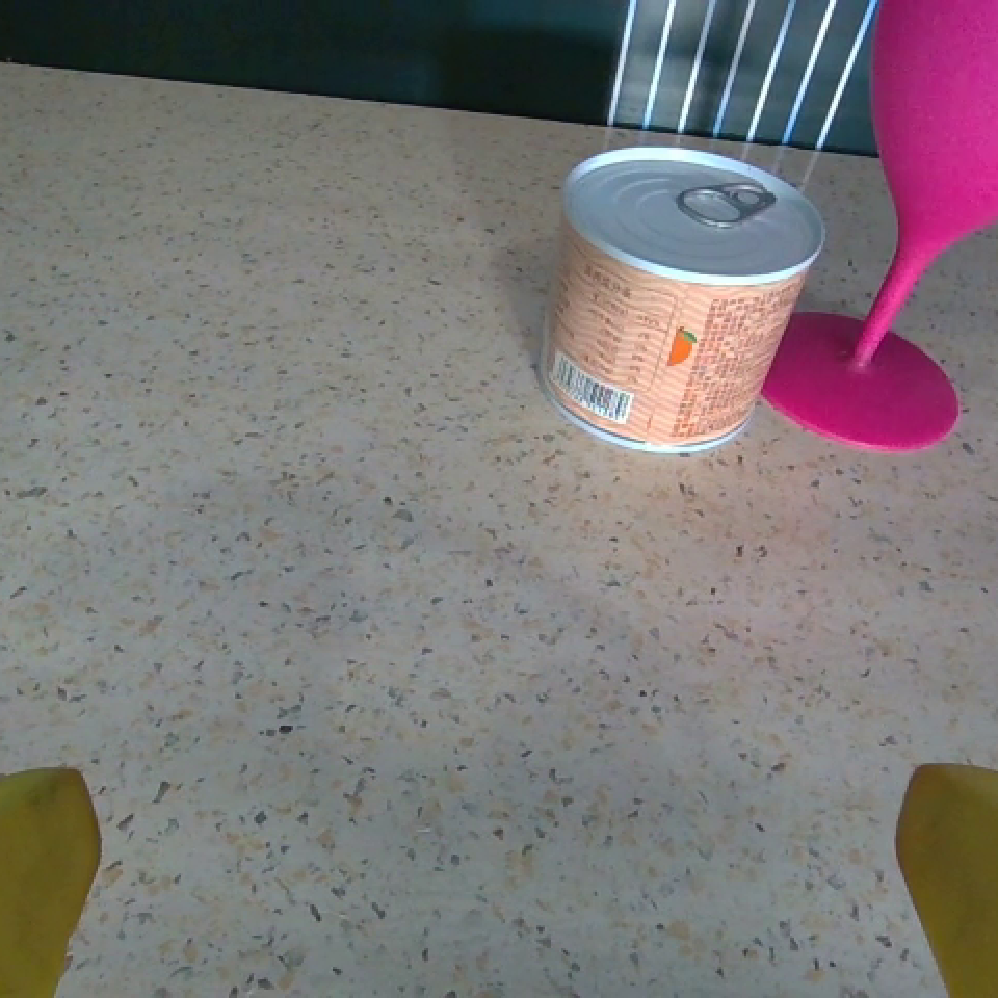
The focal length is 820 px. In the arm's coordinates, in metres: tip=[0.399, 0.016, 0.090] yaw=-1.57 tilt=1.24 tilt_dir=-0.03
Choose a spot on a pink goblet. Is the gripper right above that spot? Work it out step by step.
Pink goblet: at (949, 188)
Where the gripper would land: (451, 995)
Error right in the picture: about 0.128 m
Error up in the picture: about 0.180 m
Picture right, in the arm's axes = (cos(yaw), sin(yaw)) = (cos(-1.57), sin(-1.57)) = (0.001, -1.000)
Picture up, in the arm's axes = (-sin(yaw), cos(yaw)) = (1.000, 0.001)
Move = error right * picture right + error up * picture up = 0.128 * (0.001, -1.000) + 0.180 * (1.000, 0.001) = (0.180, -0.128) m
Target = tip + move = (0.399, 0.016) + (0.180, -0.128) = (0.579, -0.112) m
Length of the move = sqrt(0.180^2 + (-0.128)^2) = 0.221 m
Lined up (within 0.02 m)? 0.221 >= 0.02, so no
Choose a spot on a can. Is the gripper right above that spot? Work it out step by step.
Can: at (678, 298)
Where the gripper would land: (451, 995)
Error right in the picture: about 0.053 m
Error up in the picture: about 0.155 m
Picture right, in the arm's axes = (cos(yaw), sin(yaw)) = (cos(-1.57), sin(-1.57)) = (0.001, -1.000)
Picture up, in the arm's axes = (-sin(yaw), cos(yaw)) = (1.000, 0.001)
Move = error right * picture right + error up * picture up = 0.053 * (0.001, -1.000) + 0.155 * (1.000, 0.001) = (0.155, -0.053) m
Target = tip + move = (0.399, 0.016) + (0.155, -0.053) = (0.554, -0.037) m
Length of the move = sqrt(0.155^2 + (-0.053)^2) = 0.164 m
Lined up (within 0.02 m)? 0.164 >= 0.02, so no
